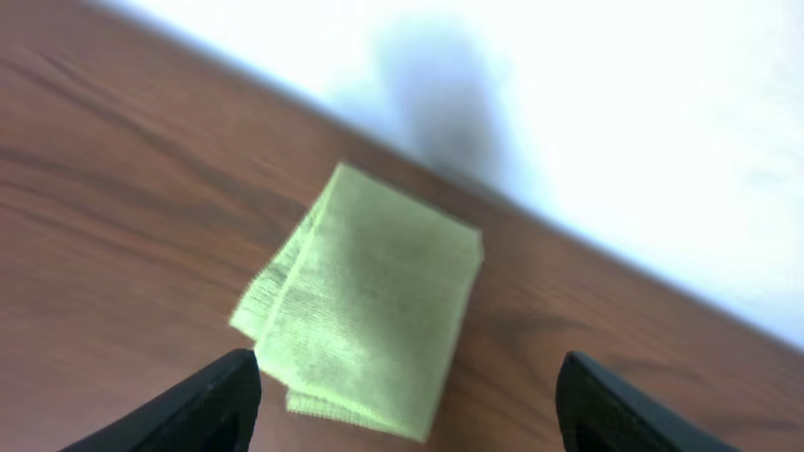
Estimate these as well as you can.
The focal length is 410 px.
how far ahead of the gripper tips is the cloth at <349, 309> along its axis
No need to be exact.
Only counting the approach direction, the cloth at <349, 309> is forward of the fingertip plane by 17 cm.
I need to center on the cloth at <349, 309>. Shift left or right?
Measured against the claw, the cloth at <349, 309> lies left.
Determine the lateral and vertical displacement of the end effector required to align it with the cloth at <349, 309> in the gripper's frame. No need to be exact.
The in-plane displacement from the gripper axis to the cloth at <349, 309> amounts to 4 cm left and 11 cm down.
